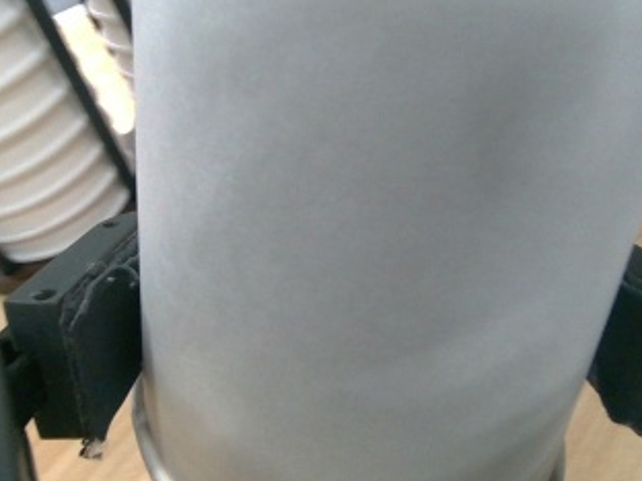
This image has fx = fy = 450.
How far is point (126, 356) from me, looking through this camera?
about 0.079 m
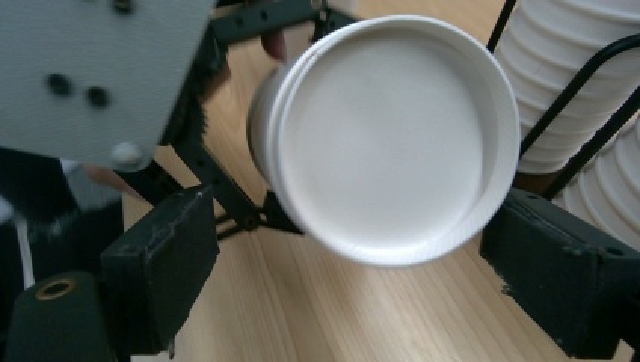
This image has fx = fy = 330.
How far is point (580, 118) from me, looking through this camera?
about 0.205 m
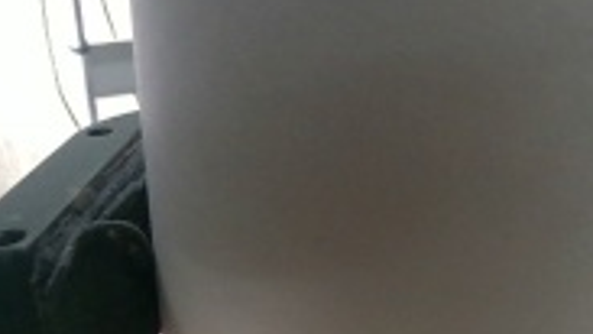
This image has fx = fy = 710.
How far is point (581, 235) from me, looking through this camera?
about 0.049 m
